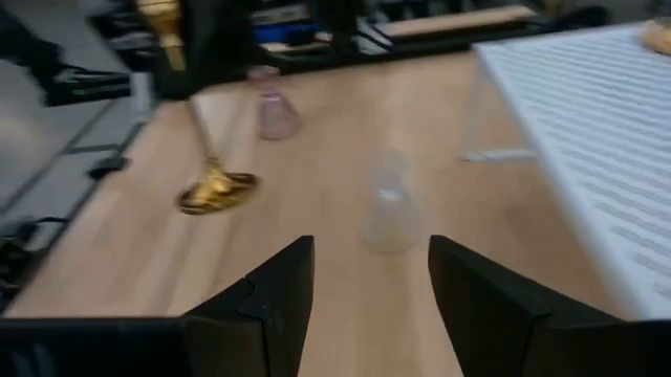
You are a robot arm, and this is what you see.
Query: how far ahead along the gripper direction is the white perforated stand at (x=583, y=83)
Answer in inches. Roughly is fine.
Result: Looks like 7in.
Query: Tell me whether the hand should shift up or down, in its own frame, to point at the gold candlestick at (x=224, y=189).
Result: It's down in the gripper's frame.
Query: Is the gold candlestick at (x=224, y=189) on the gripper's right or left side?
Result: Easy: left.
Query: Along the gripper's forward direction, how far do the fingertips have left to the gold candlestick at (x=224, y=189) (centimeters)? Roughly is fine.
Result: Approximately 31cm.
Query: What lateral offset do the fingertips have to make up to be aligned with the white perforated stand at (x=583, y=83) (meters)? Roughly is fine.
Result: 0.18m right, more or less.
